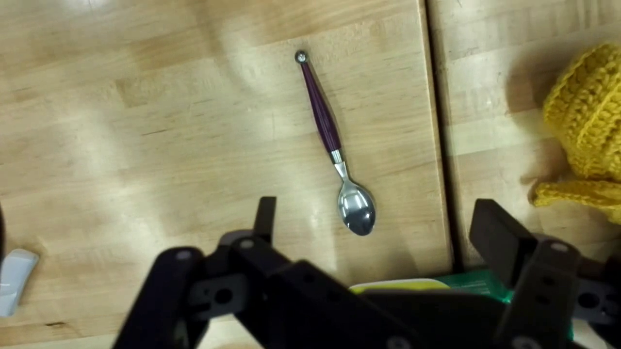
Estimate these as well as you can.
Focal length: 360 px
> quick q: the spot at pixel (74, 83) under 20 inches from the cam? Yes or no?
yes
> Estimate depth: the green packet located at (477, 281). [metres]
about 0.322 metres
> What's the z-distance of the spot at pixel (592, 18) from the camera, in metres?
about 0.269 metres
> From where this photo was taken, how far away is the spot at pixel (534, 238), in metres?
about 0.128 metres
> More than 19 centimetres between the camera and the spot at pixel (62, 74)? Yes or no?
yes
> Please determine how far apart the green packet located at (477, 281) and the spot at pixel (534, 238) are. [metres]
about 0.219 metres
